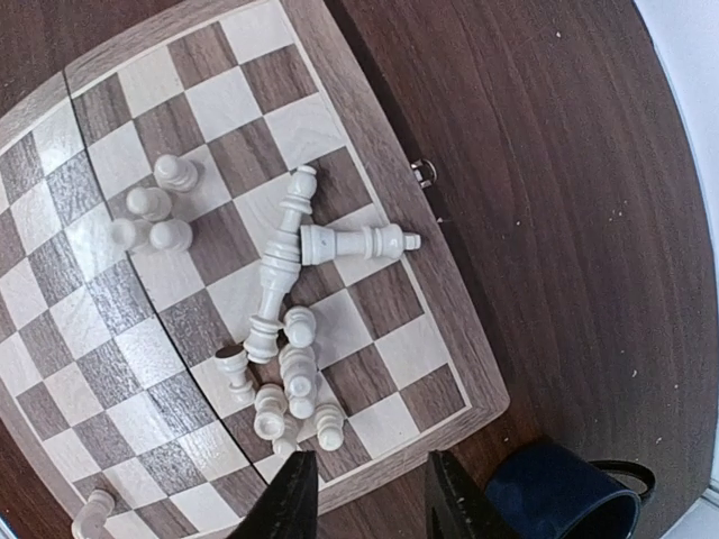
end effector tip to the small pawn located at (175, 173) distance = 0.13 metres
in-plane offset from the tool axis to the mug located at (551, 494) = 0.11 metres to the right, 0.11 metres down
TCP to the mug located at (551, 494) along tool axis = 0.05 metres
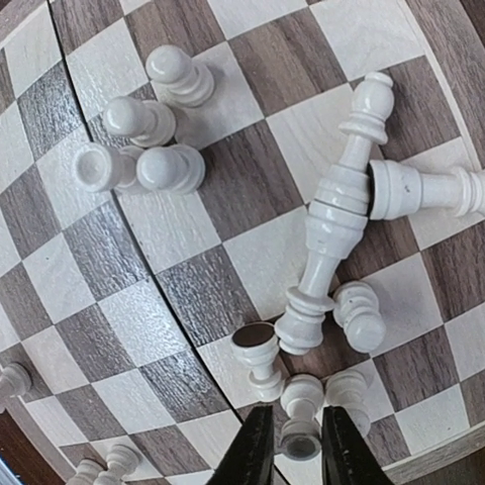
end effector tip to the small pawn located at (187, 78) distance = 0.10 metres
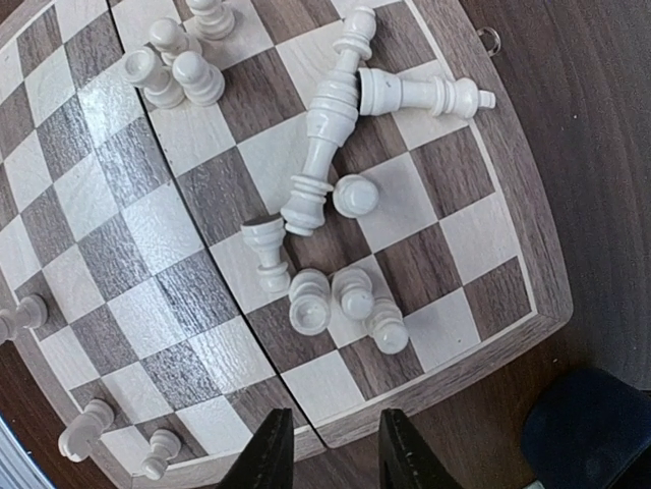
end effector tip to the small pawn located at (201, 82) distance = 0.12 metres
